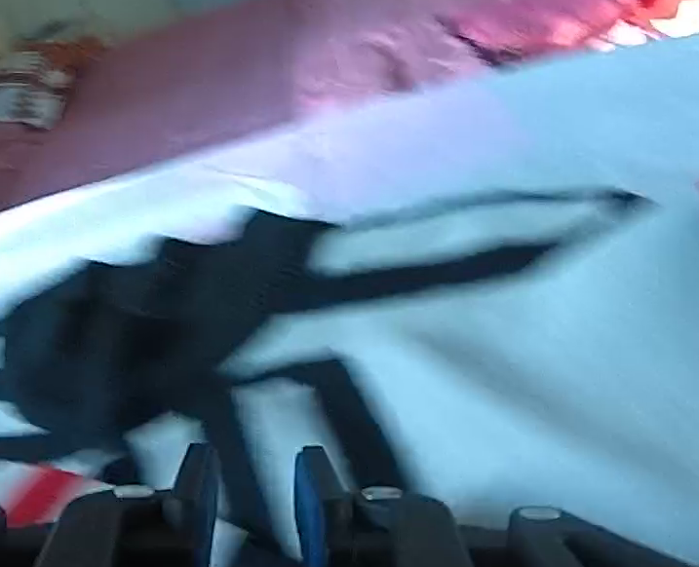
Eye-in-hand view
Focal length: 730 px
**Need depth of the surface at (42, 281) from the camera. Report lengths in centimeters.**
33.3

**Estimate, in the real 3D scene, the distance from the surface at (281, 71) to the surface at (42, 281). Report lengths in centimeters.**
110.6

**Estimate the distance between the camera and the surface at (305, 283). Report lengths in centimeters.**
27.0

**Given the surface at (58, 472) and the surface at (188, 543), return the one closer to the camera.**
surface at (188, 543)

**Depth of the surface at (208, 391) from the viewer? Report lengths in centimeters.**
23.9

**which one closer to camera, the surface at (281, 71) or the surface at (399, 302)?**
surface at (399, 302)

